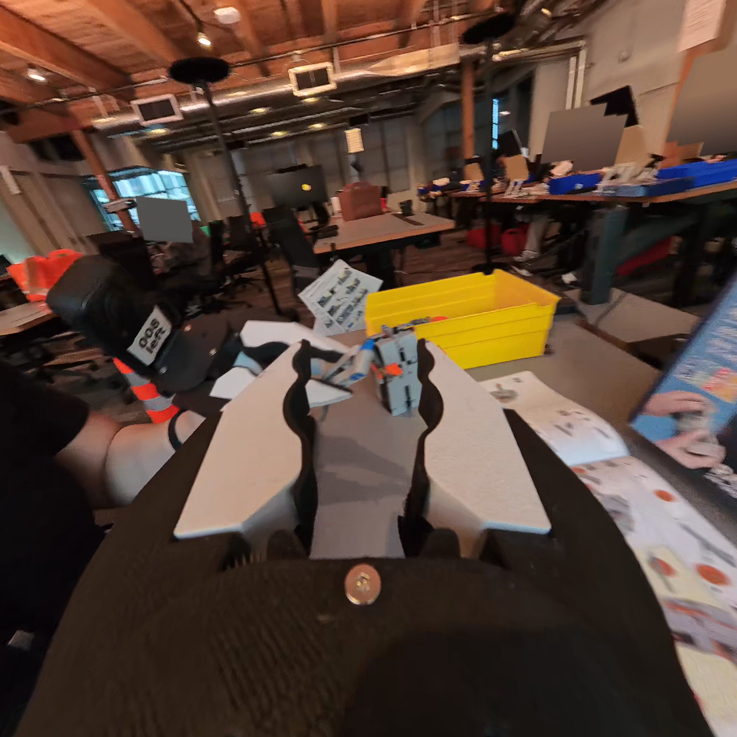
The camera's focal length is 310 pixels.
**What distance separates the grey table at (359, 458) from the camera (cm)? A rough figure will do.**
39 centimetres

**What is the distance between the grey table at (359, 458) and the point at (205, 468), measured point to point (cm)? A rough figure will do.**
33 centimetres

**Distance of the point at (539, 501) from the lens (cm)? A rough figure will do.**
7 centimetres

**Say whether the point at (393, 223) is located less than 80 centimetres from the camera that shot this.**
nope

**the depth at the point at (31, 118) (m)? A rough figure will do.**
4.89 metres

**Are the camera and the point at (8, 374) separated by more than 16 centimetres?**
yep

